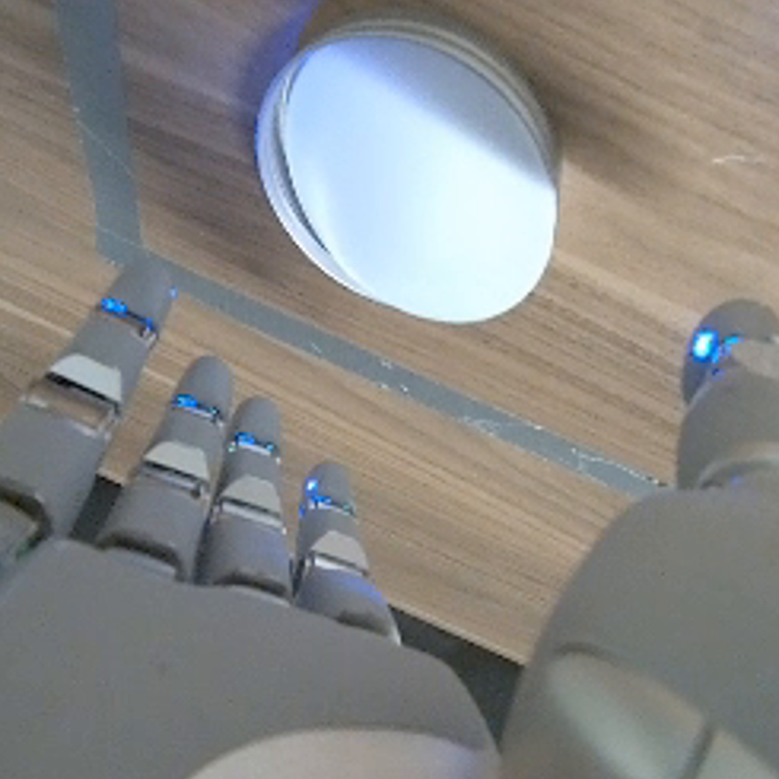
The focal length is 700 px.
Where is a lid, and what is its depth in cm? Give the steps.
Pixel: (408, 166)
Opposite edges: (264, 91), (552, 235)
Apparent size = √((552 - 264)² + (235 - 91)²) = 322 px
True size ≈ 8.3 cm
Depth = focal length · true size / apparent size = 700 · 8.3 / 322 = 18.0 cm
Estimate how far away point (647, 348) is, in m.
0.223
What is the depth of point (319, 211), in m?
0.202
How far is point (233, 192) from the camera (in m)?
0.232
